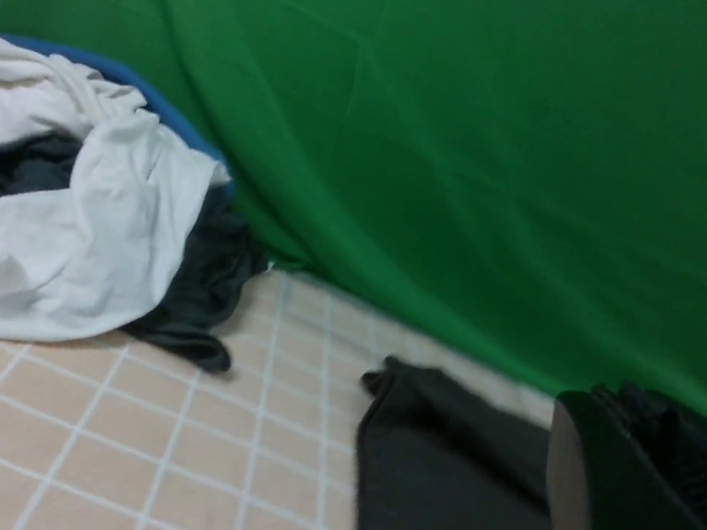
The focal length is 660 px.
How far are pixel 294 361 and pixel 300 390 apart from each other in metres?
0.036

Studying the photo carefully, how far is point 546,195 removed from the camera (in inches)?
26.84

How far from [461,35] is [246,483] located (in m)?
0.441

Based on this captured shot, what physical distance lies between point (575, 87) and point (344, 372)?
0.354 m

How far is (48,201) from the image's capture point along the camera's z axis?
44.3 centimetres

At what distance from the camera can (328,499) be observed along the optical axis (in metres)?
0.404

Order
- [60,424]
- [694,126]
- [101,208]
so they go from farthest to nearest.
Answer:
[694,126] > [101,208] > [60,424]

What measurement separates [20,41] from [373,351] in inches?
15.16

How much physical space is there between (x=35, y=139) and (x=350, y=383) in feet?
0.988

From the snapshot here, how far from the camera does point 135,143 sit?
500 millimetres

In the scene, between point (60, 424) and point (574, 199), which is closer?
point (60, 424)

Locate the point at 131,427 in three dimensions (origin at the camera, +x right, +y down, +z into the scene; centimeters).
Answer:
(-12.2, 9.0, 36.7)

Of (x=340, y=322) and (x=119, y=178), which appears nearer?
(x=119, y=178)

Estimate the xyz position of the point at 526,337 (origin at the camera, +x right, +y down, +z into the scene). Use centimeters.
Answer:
(19.3, 8.1, 74.1)

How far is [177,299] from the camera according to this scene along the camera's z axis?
0.485 metres

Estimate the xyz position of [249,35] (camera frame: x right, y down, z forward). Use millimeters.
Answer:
(-95, -210, 612)

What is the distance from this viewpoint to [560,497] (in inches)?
4.36

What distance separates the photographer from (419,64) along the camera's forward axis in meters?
0.624

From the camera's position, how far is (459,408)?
526 millimetres

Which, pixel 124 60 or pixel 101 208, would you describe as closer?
pixel 101 208

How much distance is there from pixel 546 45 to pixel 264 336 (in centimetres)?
37.6

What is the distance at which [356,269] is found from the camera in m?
0.685

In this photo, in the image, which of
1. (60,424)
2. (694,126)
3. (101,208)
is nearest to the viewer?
(60,424)
